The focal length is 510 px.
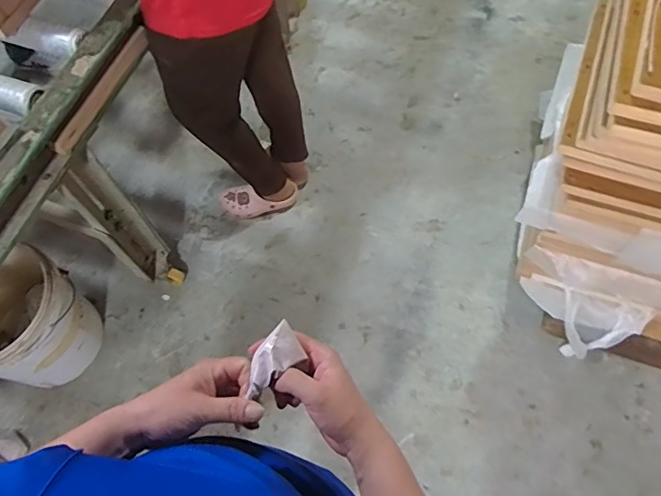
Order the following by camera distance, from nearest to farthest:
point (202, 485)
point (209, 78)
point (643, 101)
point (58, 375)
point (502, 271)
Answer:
1. point (202, 485)
2. point (643, 101)
3. point (209, 78)
4. point (58, 375)
5. point (502, 271)

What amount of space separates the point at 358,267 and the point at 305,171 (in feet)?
1.229

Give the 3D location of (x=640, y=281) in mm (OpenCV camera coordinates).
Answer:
(723, 79, 1207)

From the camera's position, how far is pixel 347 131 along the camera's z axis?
69.19 inches

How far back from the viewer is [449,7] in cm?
201.6

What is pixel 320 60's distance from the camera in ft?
6.167

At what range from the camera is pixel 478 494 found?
1.276 meters

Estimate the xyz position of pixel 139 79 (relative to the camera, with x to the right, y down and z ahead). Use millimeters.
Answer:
(-678, -599, 1789)

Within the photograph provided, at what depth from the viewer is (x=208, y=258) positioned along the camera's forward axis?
1532 millimetres

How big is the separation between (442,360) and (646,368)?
569mm

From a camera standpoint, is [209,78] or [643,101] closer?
[643,101]

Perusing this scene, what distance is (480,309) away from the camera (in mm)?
1501

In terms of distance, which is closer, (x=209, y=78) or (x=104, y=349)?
(x=209, y=78)

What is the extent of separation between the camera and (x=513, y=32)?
1960 millimetres

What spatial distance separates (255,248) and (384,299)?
0.419 metres

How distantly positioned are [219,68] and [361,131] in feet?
2.413

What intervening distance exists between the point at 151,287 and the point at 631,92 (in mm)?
1240

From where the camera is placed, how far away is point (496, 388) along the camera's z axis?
138.6cm

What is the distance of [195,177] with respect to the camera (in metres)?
1.644

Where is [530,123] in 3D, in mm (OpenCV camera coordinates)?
(678, -422, 1741)

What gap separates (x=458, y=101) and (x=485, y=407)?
3.471ft

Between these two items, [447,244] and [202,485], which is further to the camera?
[447,244]

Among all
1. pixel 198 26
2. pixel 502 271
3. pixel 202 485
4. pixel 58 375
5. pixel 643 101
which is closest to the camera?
pixel 202 485
